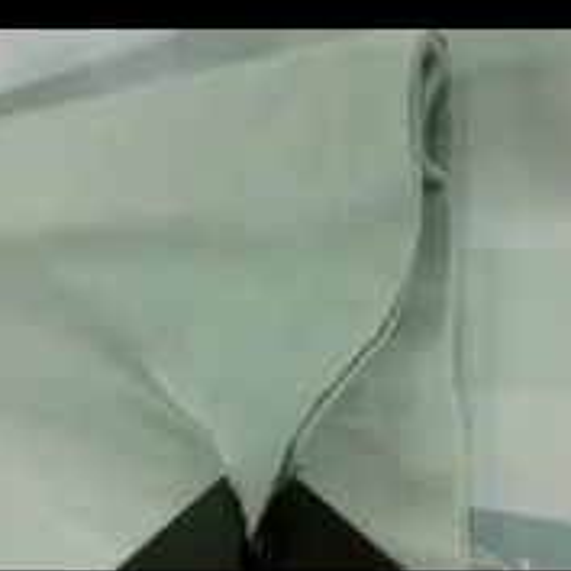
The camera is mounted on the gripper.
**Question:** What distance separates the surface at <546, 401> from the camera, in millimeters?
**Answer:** 207

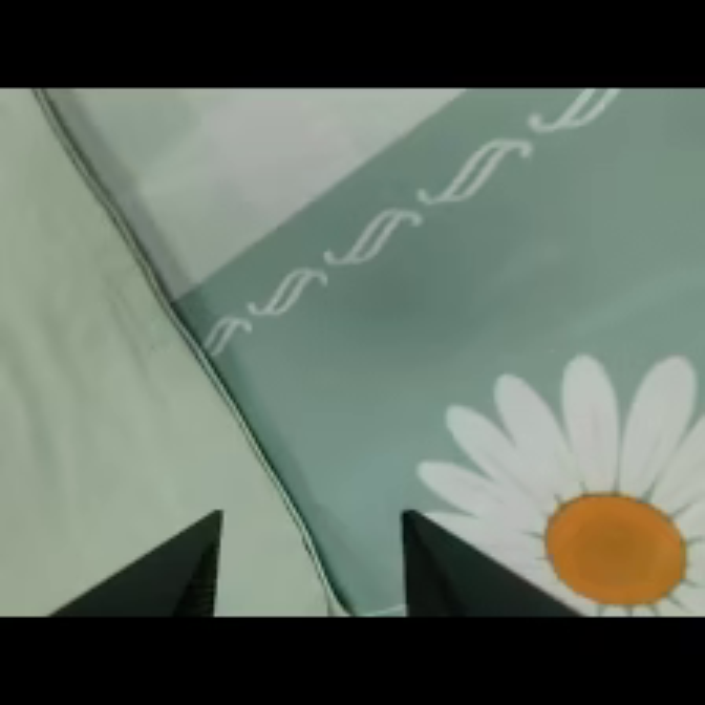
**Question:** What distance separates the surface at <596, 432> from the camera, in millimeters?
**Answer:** 211

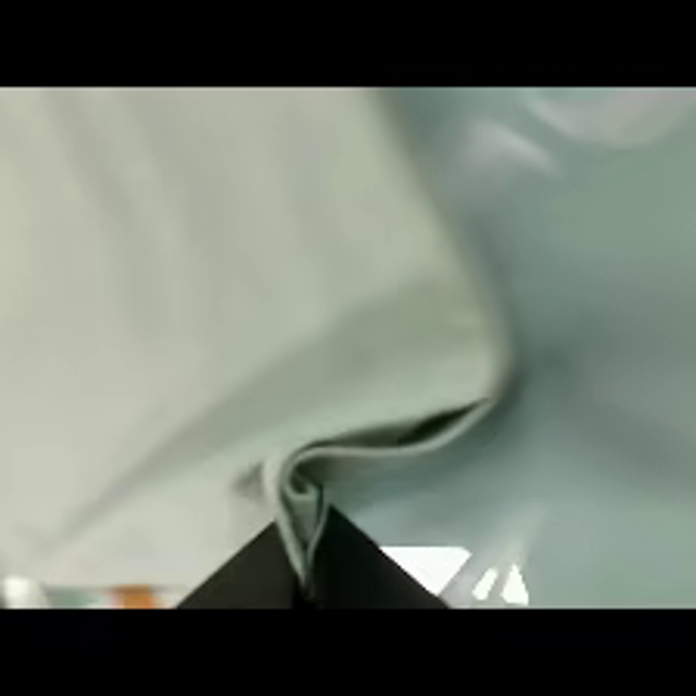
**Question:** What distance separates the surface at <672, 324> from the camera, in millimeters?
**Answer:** 130

